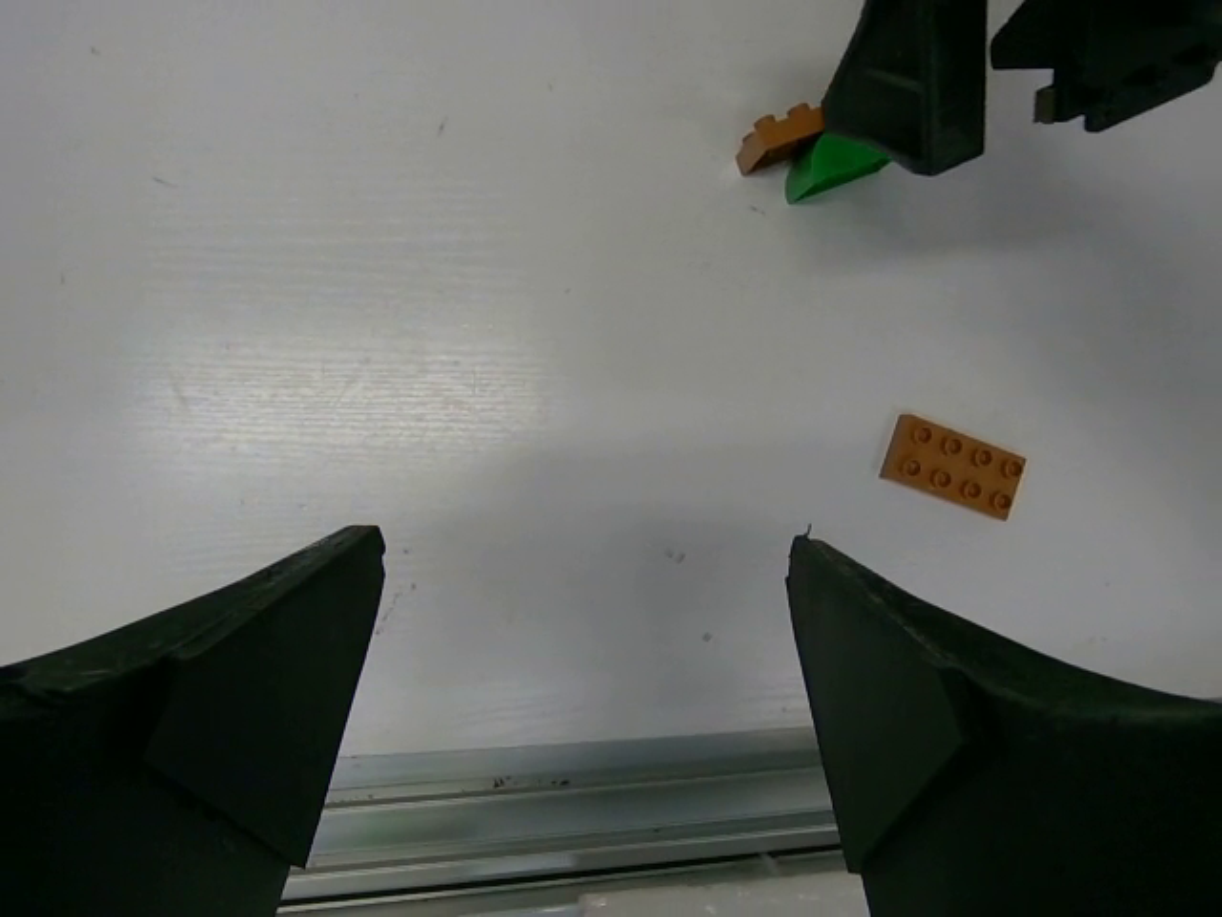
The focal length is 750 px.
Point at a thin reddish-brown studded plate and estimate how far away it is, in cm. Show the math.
Pixel: (944, 463)
Edges: (943, 497), (965, 436)
Size in the image = √((965 − 943)² + (497 − 436)²) = 65 px
Actual size ≈ 3.0 cm
Distance = focal length × actual size ÷ size in the image = 750 × 3.0 ÷ 65 = 34.6 cm
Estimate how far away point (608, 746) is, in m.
0.340
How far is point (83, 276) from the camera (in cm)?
30.4
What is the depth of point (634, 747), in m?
0.341
